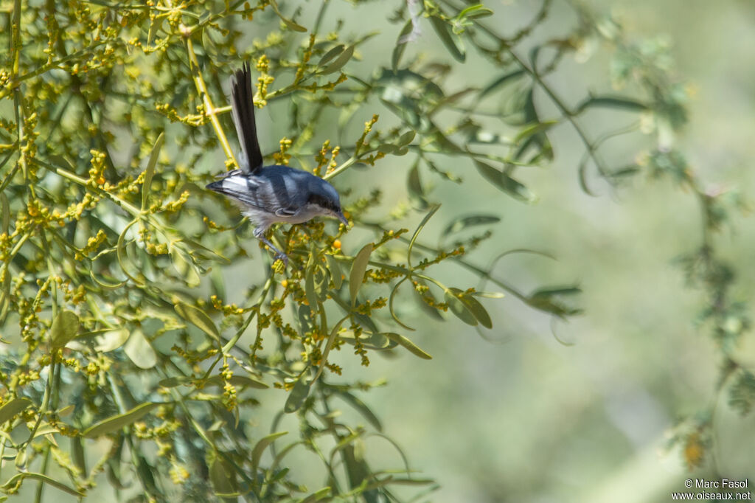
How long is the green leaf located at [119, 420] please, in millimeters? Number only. 38
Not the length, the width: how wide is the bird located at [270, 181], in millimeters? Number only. 41
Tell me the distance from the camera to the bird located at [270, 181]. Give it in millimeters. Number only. 570
